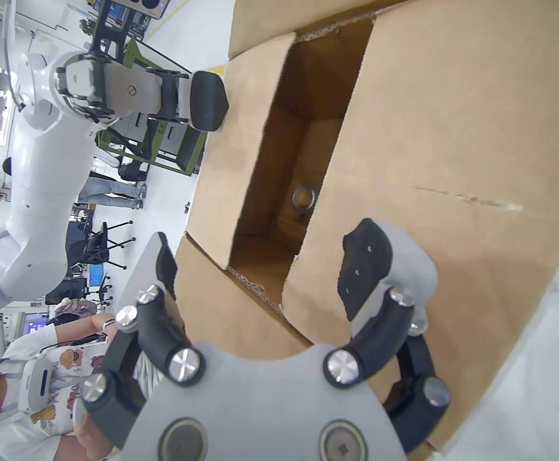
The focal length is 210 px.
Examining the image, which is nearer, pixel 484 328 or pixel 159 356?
pixel 159 356

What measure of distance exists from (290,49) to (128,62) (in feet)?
5.229

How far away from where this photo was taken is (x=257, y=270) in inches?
9.16

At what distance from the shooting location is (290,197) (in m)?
0.362

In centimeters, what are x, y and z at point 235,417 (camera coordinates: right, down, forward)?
(-0.9, 4.9, 4.9)

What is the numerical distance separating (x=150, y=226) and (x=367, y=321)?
304.5 centimetres

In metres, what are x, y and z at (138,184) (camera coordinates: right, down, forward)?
(-1.953, -0.551, 3.043)

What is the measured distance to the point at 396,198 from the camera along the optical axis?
0.368ft

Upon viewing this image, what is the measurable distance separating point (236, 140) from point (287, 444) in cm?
22.1

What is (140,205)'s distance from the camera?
3044 mm

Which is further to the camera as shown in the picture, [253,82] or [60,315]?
[60,315]

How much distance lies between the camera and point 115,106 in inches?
7.22

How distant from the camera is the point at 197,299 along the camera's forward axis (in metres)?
0.236

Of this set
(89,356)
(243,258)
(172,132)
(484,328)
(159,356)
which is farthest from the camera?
(172,132)

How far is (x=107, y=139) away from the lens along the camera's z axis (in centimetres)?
142.2

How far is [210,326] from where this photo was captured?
21.0cm

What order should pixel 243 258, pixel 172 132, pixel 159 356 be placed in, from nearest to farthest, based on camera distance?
pixel 159 356
pixel 243 258
pixel 172 132

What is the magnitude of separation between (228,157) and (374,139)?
0.488 feet

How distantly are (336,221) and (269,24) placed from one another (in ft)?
0.664

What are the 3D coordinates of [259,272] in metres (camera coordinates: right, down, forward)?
(-0.013, 0.055, 0.229)

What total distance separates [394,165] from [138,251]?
335.2cm

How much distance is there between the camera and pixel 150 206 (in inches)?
108.98

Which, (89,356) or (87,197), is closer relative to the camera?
(89,356)
